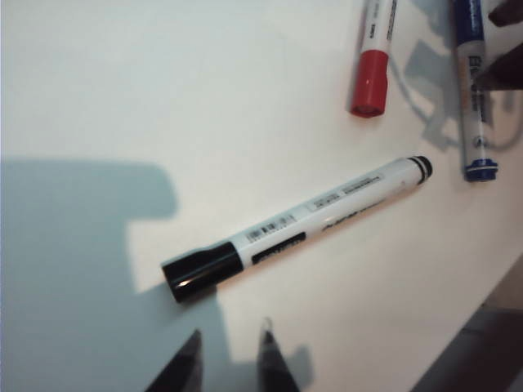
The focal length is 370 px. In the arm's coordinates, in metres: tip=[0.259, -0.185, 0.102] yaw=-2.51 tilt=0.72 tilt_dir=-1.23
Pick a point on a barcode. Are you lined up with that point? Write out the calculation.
Barcode: pixel (282, 222)
Where the gripper would land if lowered straight down: (205, 309)
Error right in the picture ≈ 0.031 m
Error up in the picture ≈ 0.039 m
Picture right, in the arm's axes = (cos(yaw), sin(yaw)) = (cos(-2.51), sin(-2.51)) = (-0.807, -0.590)
Picture up, in the arm's axes = (-sin(yaw), cos(yaw)) = (0.590, -0.807)
Move = error right · picture right + error up · picture up = 0.031 · (-0.807, -0.590) + 0.039 · (0.590, -0.807) = (-0.002, -0.050) m
Target = tip + move = (0.259, -0.185) + (-0.002, -0.050) = (0.257, -0.235) m
Distance to move = √((-0.002)² + (-0.050)²) = 0.050 m
Lined up (within 0.02 m)? 0.050 ≥ 0.02, so no
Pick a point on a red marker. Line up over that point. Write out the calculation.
Red marker: pixel (369, 98)
Where the gripper would land if lowered straight down: (205, 309)
Error right in the picture ≈ 0.075 m
Error up in the picture ≈ 0.104 m
Picture right, in the arm's axes = (cos(yaw), sin(yaw)) = (cos(-2.51), sin(-2.51)) = (-0.807, -0.590)
Picture up, in the arm's axes = (-sin(yaw), cos(yaw)) = (0.590, -0.807)
Move = error right · picture right + error up · picture up = 0.075 · (-0.807, -0.590) + 0.104 · (0.590, -0.807) = (0.001, -0.128) m
Target = tip + move = (0.259, -0.185) + (0.001, -0.128) = (0.260, -0.313) m
Distance to move = √(0.001² + (-0.128)²) = 0.128 m
Already lined up (within 0.02 m)? 0.128 ≥ 0.02, so no
